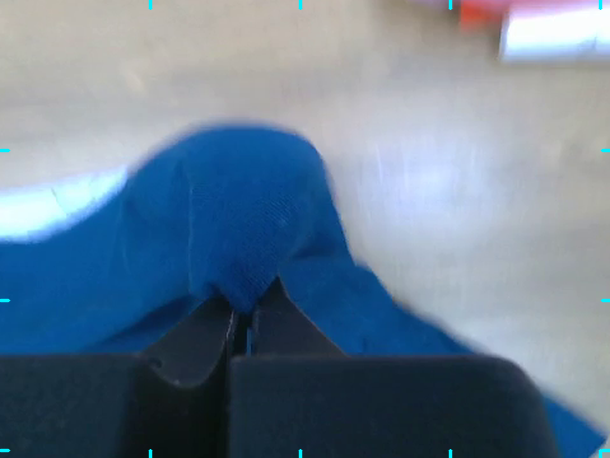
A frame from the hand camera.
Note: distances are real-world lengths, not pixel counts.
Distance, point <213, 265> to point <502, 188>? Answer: about 0.19 m
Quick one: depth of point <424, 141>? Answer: about 0.27 m
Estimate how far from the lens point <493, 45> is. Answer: about 0.26 m
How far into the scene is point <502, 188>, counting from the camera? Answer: about 0.27 m
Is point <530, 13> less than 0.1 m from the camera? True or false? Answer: false
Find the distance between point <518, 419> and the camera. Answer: about 0.03 m
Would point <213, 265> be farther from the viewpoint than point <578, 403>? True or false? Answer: false
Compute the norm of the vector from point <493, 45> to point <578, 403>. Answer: about 0.19 m
